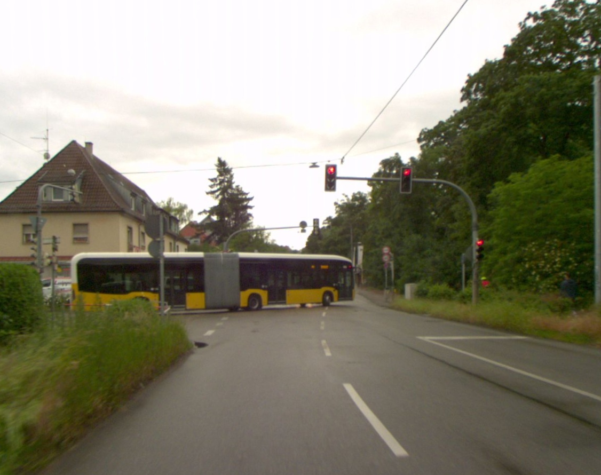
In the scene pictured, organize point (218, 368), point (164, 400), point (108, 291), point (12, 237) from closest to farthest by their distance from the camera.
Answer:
point (164, 400) → point (218, 368) → point (108, 291) → point (12, 237)

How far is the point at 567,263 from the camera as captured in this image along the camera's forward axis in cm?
2387

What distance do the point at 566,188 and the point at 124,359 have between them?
25793 millimetres

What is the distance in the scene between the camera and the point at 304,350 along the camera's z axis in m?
12.0

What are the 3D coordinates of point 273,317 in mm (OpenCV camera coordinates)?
(-1341, 3752, 22118)

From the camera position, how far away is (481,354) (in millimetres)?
11073

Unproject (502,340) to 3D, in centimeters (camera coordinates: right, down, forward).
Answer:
(558, 293, 1378)

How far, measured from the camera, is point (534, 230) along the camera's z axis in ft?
85.4

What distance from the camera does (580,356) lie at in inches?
424

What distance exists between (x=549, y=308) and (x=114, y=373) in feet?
44.8

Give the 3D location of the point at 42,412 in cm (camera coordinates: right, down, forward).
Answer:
(-253, 170, 440)

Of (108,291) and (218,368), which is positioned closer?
(218,368)

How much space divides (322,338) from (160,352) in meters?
6.79

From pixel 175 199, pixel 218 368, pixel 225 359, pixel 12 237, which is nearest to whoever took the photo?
pixel 218 368

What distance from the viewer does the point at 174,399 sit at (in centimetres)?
676

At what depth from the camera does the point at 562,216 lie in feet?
78.8

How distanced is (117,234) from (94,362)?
108ft

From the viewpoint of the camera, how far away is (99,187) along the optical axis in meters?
38.1

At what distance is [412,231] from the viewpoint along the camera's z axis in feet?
172

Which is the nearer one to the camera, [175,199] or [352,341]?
[352,341]

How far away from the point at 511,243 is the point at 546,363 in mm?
21685

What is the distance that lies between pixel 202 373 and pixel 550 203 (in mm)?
22539

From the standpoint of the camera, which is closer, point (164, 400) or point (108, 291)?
point (164, 400)
